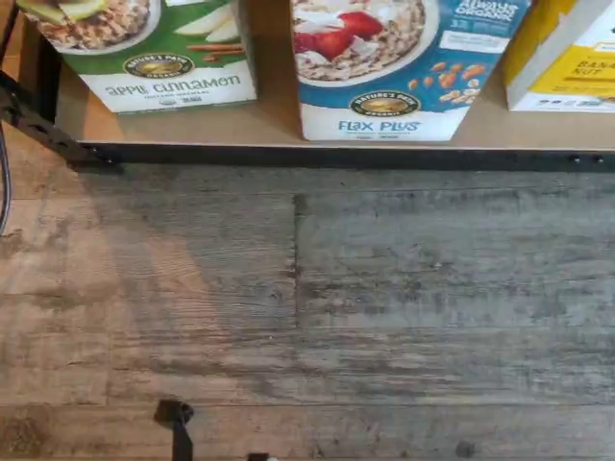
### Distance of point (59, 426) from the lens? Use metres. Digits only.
0.549

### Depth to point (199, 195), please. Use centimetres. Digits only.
57.3

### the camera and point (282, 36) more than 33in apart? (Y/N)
N.

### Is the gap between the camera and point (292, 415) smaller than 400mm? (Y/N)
N.

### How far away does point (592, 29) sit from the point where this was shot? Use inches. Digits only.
13.9

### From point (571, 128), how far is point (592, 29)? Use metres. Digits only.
0.155

